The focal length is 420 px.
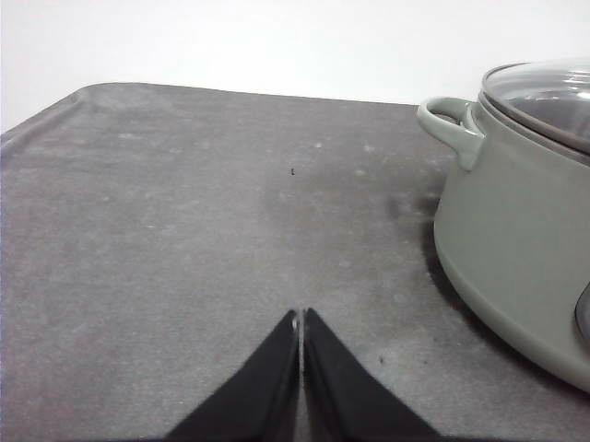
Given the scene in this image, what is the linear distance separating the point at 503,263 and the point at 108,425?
229 mm

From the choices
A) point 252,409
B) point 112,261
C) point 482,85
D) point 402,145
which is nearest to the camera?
point 252,409

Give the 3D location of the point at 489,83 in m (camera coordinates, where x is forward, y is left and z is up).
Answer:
(0.295, -0.128, 0.096)

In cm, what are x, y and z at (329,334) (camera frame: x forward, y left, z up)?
(9.6, -0.5, -2.6)

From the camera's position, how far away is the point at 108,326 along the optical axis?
26.8 centimetres

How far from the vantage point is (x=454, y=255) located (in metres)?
0.284

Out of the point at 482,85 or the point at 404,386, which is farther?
the point at 482,85

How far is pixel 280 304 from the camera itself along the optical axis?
29.5 centimetres

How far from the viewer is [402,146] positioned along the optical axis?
56.1cm

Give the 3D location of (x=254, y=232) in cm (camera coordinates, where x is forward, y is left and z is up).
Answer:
(36.7, 4.6, -1.1)

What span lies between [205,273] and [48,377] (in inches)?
4.57

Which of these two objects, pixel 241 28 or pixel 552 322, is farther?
pixel 241 28

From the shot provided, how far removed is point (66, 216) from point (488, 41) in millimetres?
642

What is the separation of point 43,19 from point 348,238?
0.622 m

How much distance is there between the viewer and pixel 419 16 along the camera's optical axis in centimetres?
64.6

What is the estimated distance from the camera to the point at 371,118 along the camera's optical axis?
0.649 meters

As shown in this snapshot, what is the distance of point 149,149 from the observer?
49.6 centimetres

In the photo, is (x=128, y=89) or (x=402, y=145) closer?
(x=402, y=145)

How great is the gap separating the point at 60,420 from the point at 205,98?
0.552m

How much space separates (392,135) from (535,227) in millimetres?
393

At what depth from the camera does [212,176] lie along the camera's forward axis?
0.451 m

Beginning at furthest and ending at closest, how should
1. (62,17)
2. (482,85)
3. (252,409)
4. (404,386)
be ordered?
(62,17) > (482,85) > (404,386) > (252,409)

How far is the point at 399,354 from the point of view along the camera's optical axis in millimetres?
265
